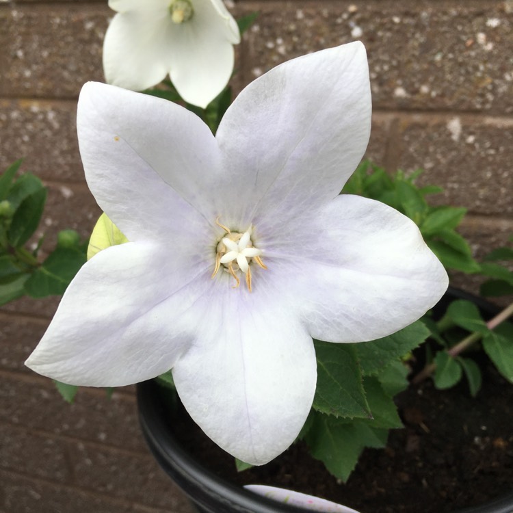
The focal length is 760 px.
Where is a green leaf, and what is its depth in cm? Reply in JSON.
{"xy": [339, 382], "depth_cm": 13.1}
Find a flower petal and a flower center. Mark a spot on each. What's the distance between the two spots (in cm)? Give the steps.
Flower petal: at (295, 135), depth ≈ 11.4 cm
Flower center: at (237, 254), depth ≈ 12.1 cm
Offset in the image plane ≈ 2.0 cm
Depth offset = 12.1 - 11.4 = 0.7 cm
Distance = √(offset in the image plane² + depth offset²) = √(2.0² + 0.7²) = 2.1 cm
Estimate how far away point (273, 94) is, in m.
0.111
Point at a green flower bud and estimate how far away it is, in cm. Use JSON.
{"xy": [104, 236], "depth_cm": 12.3}
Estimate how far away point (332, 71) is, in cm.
10.9
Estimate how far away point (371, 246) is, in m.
0.117
